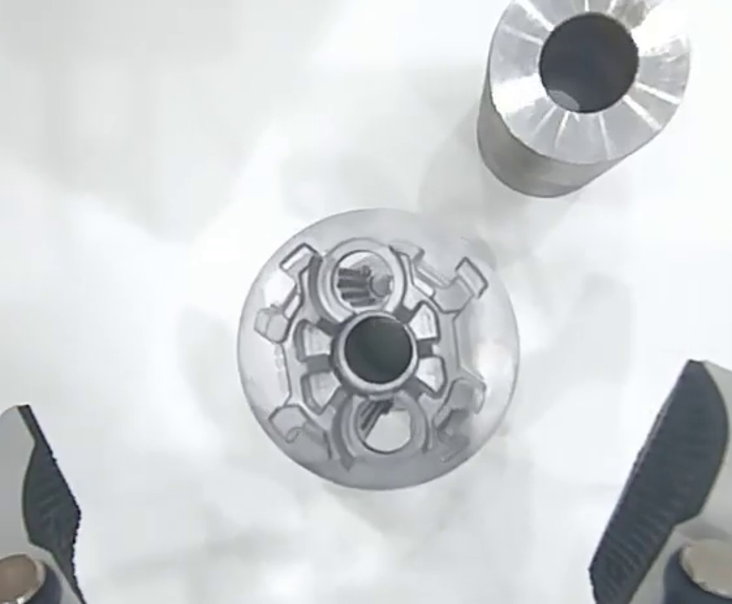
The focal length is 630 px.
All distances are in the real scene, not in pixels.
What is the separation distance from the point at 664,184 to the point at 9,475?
16.6 cm

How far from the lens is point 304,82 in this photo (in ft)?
0.601

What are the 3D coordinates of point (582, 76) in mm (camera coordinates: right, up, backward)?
(43, 45, -126)

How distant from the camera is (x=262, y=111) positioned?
18.6 cm

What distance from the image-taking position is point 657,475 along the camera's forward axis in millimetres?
86

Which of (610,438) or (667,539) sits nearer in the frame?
(667,539)

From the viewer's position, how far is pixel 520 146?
0.412ft

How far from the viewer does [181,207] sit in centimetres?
19.1

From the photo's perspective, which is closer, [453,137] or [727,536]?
[727,536]

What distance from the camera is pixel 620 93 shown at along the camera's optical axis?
0.391ft

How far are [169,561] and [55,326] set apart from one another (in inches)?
3.27

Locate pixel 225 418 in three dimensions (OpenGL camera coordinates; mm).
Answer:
(-43, -37, -194)

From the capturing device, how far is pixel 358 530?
0.625ft

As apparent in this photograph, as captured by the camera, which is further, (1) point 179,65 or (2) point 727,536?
(1) point 179,65

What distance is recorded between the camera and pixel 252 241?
18.9cm

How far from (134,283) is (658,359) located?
0.513 feet

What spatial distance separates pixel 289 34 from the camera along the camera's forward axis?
0.183 metres

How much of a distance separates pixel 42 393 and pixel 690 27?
0.220 meters

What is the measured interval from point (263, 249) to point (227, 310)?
0.022 m

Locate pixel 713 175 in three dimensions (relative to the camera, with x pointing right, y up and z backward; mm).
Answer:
(95, 34, -169)

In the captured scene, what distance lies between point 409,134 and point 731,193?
3.54 inches
